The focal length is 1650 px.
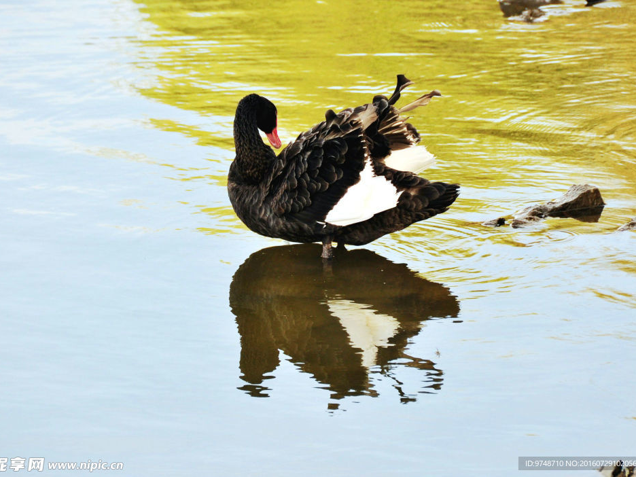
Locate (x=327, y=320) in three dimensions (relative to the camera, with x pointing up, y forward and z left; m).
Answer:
(-0.45, 9.09, -0.05)

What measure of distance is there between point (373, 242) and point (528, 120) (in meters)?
4.77

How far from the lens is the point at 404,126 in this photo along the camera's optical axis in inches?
420

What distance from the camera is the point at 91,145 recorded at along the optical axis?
1479 cm

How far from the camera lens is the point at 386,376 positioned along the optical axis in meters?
7.78

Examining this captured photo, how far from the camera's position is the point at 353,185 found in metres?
10.1

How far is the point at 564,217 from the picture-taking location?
37.9 feet

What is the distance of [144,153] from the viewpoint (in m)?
14.4

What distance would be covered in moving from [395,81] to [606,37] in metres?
4.40

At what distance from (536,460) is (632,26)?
17.3m

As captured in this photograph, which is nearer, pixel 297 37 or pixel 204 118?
pixel 204 118

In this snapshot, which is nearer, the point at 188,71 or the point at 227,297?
the point at 227,297

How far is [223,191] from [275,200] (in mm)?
2536

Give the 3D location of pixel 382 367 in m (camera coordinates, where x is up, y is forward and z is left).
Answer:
(-0.63, 7.97, -0.31)

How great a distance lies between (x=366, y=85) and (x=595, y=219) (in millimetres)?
7366

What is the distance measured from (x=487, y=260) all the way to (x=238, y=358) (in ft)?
8.44

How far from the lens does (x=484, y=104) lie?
673 inches

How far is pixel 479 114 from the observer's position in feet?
54.3

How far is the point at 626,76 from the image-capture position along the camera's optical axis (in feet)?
60.3

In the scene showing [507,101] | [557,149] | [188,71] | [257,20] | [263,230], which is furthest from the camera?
[257,20]

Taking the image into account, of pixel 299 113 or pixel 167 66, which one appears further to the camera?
pixel 167 66

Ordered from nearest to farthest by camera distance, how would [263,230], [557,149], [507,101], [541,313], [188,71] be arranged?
[541,313], [263,230], [557,149], [507,101], [188,71]

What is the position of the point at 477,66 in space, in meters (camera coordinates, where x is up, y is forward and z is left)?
(2.08, 19.90, -1.93)
